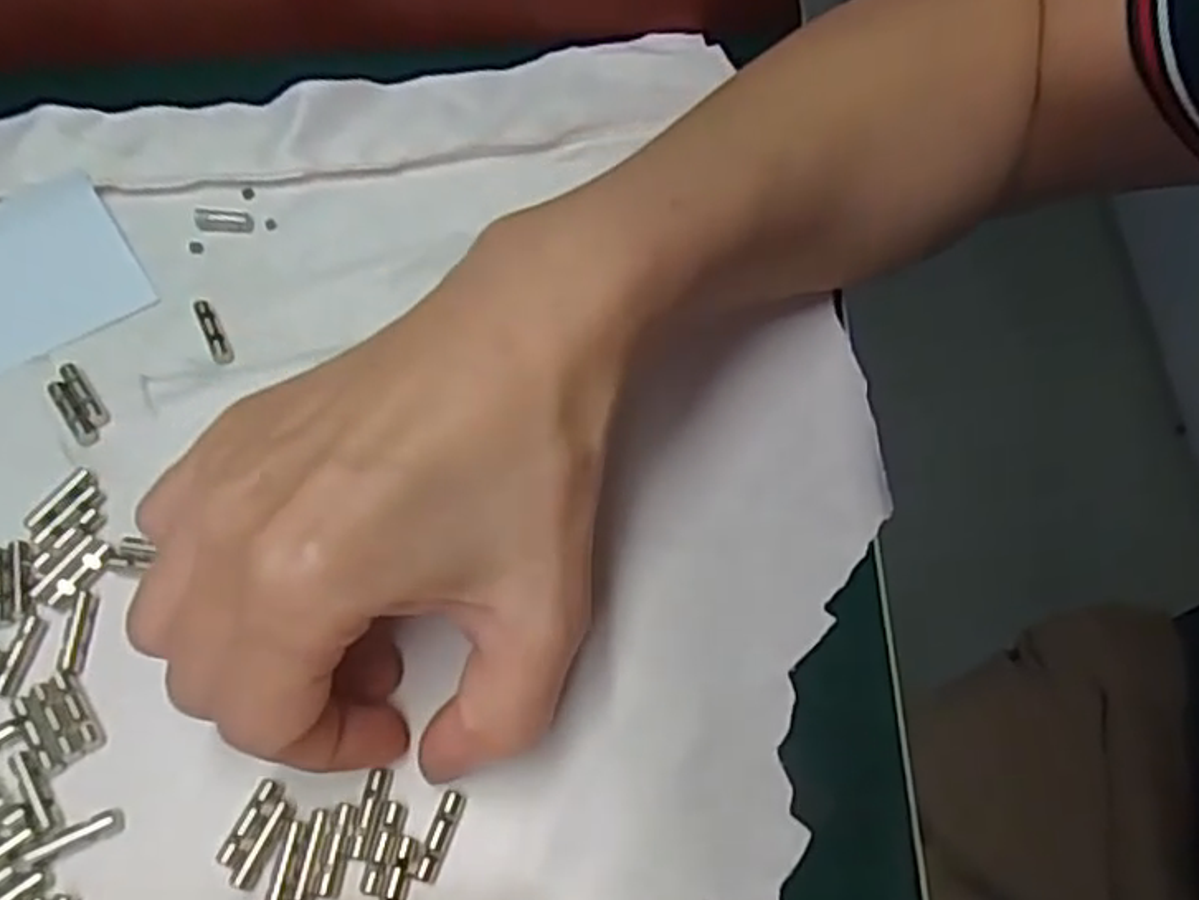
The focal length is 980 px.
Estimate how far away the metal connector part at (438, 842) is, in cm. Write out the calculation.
Endpoints: (459, 790), (422, 883)
True size ≈ 2.2 cm
Apparent size = √((459 − 422)² + (883 − 790)²) = 100 px
Depth = focal length × true size / apparent size = 980 × 2.2 / 100 = 21.6 cm
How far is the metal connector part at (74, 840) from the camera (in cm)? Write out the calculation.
Endpoints: (22, 859), (125, 817)
True size ≈ 2.4 cm
Apparent size = √((125 − 22)² + (859 − 817)²) = 111 px
Depth = focal length × true size / apparent size = 980 × 2.4 / 111 = 21.2 cm
